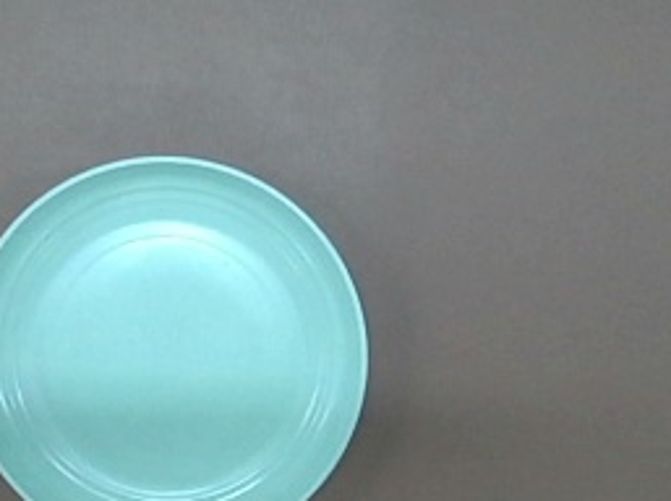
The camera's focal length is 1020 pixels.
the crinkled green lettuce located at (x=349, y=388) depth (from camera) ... Crinkled green lettuce not found
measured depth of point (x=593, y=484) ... 0.541 m
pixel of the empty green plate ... (x=168, y=358)
